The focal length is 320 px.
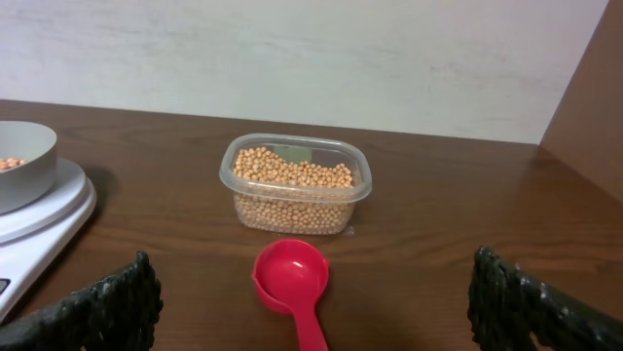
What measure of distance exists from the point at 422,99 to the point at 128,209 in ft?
1.753

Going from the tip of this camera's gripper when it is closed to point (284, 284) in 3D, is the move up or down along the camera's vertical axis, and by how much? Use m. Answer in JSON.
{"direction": "down", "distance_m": 0.063}

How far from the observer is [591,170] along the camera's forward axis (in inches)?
22.04

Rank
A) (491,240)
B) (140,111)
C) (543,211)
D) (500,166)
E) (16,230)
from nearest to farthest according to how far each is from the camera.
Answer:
1. (16,230)
2. (491,240)
3. (543,211)
4. (500,166)
5. (140,111)

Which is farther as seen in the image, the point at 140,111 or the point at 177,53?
the point at 140,111

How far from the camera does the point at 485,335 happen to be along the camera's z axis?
83mm

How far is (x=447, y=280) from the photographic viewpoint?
315mm

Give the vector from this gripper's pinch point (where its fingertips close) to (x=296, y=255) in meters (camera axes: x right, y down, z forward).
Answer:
(-0.011, 0.041, 0.196)

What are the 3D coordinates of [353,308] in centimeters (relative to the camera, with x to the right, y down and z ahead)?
(4.0, 11.9, 27.8)

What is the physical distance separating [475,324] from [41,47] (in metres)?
0.705

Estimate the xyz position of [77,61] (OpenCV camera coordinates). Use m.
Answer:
(-0.398, -0.192, 0.538)

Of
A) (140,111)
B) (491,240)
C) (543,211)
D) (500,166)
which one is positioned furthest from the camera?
(140,111)

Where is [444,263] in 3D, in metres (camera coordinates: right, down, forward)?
(0.144, 0.096, 0.334)

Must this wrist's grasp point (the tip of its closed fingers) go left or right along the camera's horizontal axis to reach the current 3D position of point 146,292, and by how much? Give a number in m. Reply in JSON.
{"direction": "left", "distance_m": 0.047}

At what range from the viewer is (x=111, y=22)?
511 millimetres

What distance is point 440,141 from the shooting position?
2.044 ft

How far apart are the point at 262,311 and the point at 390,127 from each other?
478mm

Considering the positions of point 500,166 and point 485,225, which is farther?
point 500,166

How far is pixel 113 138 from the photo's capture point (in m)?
0.498

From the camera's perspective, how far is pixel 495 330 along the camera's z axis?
7.8cm

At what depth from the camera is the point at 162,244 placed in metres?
0.320

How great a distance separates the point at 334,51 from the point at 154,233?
417 millimetres

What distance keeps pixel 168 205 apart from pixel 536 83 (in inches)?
27.40

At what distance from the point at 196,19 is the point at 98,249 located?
390mm

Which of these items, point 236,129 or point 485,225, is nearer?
point 485,225

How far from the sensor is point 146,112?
0.596 m

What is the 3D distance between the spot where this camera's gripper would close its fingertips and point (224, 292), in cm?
21.2
